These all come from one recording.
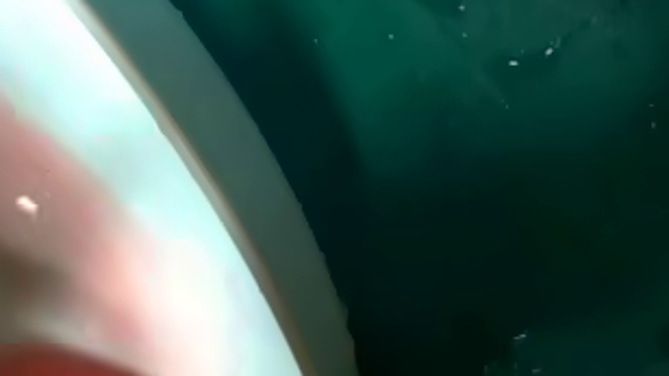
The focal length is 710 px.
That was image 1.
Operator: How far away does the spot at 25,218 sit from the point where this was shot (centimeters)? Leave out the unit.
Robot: 11
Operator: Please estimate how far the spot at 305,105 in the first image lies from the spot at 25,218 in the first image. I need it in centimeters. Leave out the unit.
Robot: 6
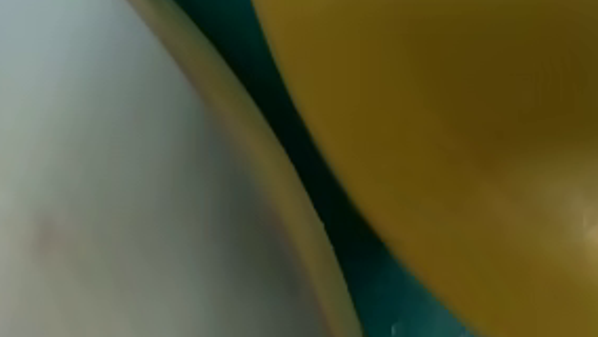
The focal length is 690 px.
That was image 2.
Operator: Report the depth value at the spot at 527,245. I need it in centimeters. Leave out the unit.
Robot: 11
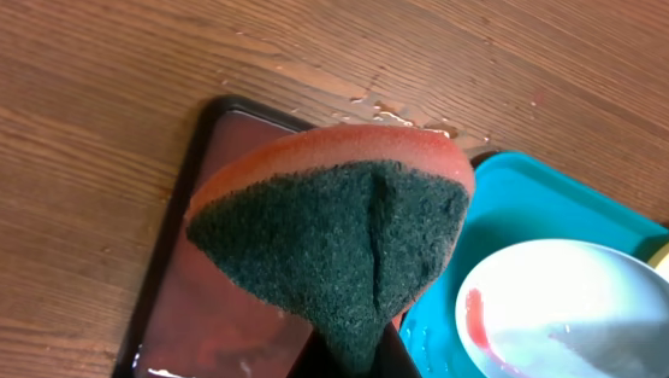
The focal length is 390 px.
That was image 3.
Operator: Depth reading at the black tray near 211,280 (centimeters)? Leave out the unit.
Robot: 35
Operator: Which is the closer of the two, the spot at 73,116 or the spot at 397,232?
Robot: spot at 397,232
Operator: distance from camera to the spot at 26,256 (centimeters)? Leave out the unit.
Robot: 32
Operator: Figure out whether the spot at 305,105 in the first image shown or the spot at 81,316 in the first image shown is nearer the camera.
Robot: spot at 305,105 in the first image shown
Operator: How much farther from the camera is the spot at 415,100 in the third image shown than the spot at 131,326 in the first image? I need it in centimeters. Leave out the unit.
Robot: 25
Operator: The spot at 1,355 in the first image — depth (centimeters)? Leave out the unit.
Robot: 13
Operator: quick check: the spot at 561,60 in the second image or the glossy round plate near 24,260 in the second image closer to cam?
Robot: spot at 561,60 in the second image
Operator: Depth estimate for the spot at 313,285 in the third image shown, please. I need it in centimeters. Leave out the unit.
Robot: 7
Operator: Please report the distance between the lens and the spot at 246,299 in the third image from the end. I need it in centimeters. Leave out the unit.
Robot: 10
